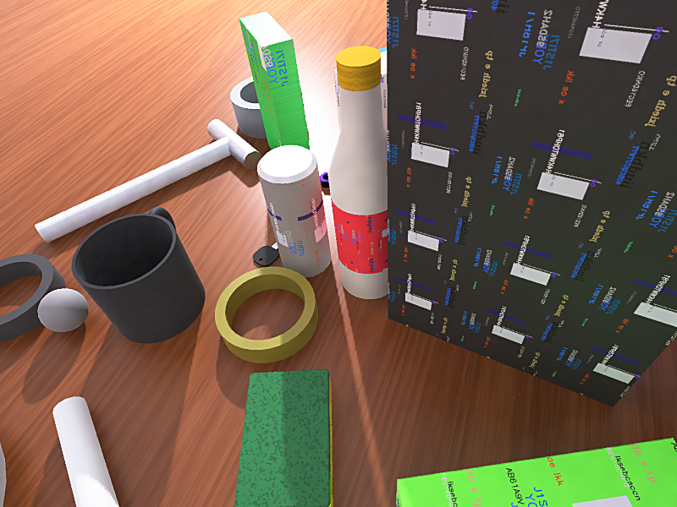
(1) How far is the spot at x=17, y=184 beyond the can at pixel x=296, y=208 as seen from the camera, in centimeters? A rough figure will do.
Solution: around 24 cm
(2) how far between the mug at pixel x=130, y=258 and the hammer at pixel x=152, y=182
Use centimeters. A rough figure will do.
Solution: around 15 cm
(3) From where this photo was taken, how far away is the spot at x=470, y=484, in centimeters? A rough figure will do.
Solution: around 27 cm
(4) Distance from camera: which is greater, the mug at pixel x=130, y=258 or the hammer at pixel x=152, y=182?
Solution: the hammer
